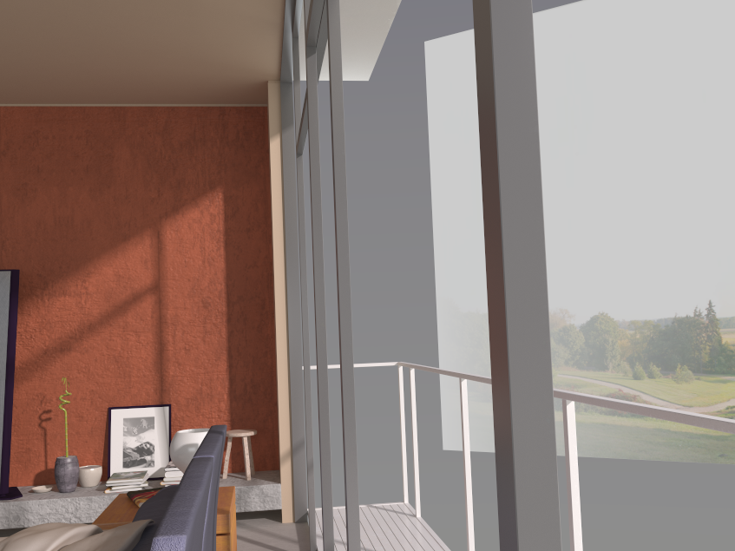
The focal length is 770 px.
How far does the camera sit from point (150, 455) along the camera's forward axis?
5.76 metres

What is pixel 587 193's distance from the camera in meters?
21.4

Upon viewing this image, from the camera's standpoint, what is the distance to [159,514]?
96.5 inches

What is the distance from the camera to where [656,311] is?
797 inches

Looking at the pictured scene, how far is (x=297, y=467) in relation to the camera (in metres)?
5.38

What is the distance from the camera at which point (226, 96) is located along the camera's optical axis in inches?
234

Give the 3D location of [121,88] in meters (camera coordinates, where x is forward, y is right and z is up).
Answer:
(5.64, -1.79, 1.37)

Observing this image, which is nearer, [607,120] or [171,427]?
[171,427]

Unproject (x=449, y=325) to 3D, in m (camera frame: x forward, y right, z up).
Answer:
(23.39, 2.51, -1.53)

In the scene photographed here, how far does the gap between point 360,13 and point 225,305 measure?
2.54m

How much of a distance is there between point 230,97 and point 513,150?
5.61 metres

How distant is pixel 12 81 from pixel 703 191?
1819cm

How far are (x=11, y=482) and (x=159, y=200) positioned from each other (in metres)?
2.37

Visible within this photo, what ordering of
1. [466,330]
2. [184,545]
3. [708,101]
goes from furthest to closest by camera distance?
1. [466,330]
2. [708,101]
3. [184,545]

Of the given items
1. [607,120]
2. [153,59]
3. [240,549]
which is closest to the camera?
[240,549]

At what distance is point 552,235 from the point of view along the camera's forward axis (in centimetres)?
2183

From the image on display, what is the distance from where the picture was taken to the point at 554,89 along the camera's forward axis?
72.1ft

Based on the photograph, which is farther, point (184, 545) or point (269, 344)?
point (269, 344)

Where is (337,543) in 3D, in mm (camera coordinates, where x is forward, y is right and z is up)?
(4502, -178, -1576)

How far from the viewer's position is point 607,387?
68.4 feet

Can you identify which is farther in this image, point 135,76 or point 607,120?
point 607,120

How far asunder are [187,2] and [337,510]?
3420 millimetres

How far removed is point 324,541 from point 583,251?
19669 millimetres
